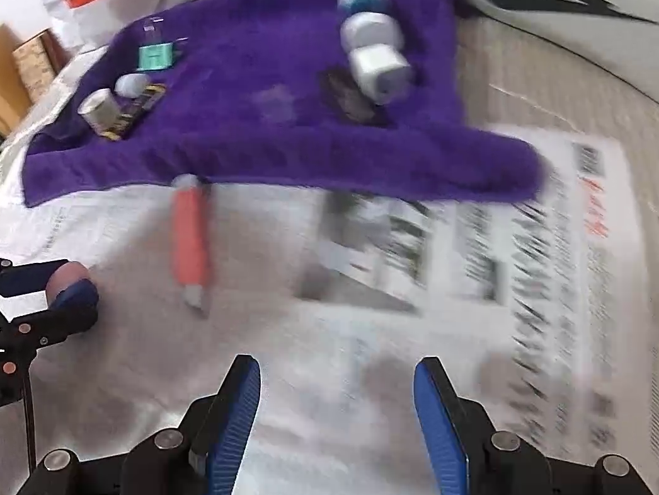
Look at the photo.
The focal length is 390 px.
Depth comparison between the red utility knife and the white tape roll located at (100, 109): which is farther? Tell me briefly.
That would be the white tape roll.
